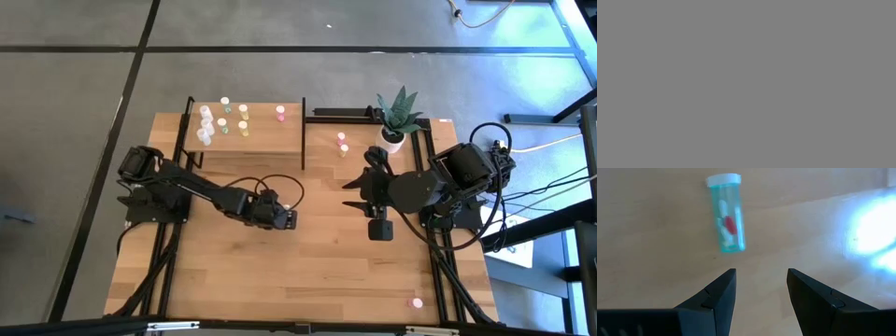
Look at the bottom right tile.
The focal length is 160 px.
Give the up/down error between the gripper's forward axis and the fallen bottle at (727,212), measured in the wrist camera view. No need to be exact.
3 cm up
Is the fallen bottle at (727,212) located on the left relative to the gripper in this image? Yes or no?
Yes
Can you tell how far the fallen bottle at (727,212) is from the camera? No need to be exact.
15 cm
